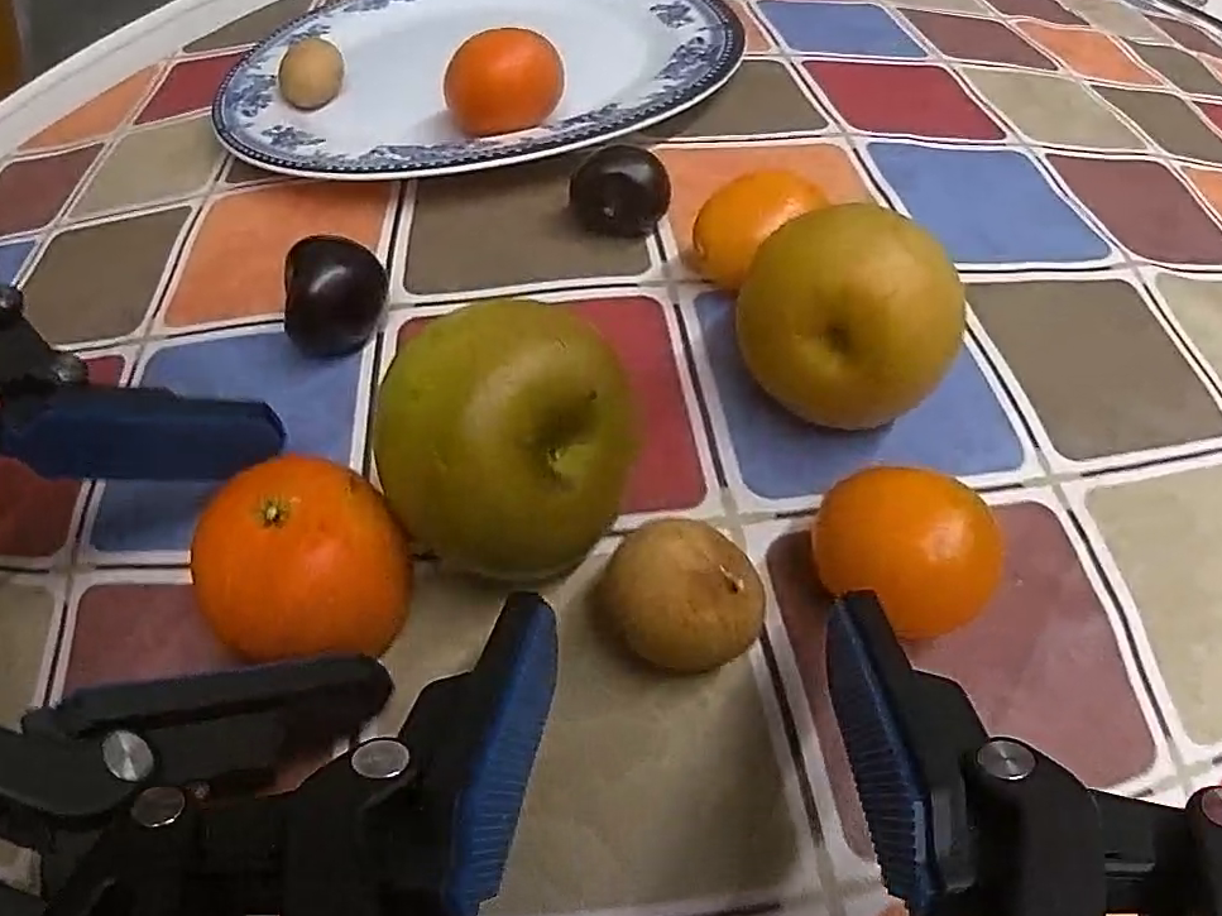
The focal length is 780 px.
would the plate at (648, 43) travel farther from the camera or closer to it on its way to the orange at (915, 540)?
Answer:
closer
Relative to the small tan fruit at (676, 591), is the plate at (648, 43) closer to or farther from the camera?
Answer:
farther
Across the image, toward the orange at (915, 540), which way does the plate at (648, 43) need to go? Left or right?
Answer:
right
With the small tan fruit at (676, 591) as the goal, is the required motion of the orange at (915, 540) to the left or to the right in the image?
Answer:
left
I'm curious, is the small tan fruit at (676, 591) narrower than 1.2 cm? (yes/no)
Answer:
no
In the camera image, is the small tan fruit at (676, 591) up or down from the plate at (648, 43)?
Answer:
down
